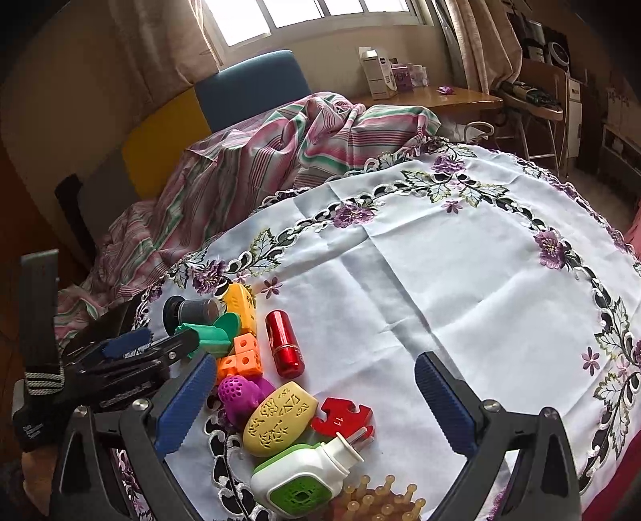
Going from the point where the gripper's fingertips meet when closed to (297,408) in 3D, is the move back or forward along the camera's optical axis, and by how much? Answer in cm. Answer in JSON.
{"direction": "forward", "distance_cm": 4.6}

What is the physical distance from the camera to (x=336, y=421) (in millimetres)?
166

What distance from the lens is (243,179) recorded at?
0.468 m

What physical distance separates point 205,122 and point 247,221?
0.581 m

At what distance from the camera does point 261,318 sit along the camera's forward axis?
0.277m

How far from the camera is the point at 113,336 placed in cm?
36.7

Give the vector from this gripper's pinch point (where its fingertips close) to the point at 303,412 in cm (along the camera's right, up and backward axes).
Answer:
(-1.0, -6.8, -4.5)

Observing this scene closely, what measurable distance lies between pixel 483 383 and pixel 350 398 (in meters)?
0.114

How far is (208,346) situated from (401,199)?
0.313 metres

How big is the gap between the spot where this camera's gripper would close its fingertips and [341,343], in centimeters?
10.3

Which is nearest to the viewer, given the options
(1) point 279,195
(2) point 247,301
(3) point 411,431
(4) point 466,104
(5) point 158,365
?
(5) point 158,365

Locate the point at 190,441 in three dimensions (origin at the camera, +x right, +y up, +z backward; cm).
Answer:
(-13.1, -16.9, -19.3)

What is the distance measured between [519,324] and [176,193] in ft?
2.533

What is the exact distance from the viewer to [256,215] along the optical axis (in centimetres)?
40.1

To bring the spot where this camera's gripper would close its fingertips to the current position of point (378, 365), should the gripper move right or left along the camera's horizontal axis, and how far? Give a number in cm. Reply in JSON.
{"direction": "right", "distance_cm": 5.4}

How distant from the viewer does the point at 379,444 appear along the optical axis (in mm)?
154

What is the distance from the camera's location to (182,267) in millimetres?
379

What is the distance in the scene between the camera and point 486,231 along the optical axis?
247 mm

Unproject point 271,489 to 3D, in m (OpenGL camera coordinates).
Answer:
(-0.027, -0.132, -0.112)

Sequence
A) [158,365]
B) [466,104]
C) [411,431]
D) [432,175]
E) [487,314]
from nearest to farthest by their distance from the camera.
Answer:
[158,365], [411,431], [487,314], [432,175], [466,104]

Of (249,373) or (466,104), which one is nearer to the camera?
(249,373)

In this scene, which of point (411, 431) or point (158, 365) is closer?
point (158, 365)

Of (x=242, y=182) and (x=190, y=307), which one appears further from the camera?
(x=242, y=182)

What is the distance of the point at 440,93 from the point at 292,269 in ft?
3.192

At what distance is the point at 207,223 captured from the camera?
0.549 meters

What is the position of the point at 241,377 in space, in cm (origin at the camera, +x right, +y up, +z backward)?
(-6.3, -8.4, -19.4)

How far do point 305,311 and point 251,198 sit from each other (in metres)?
0.317
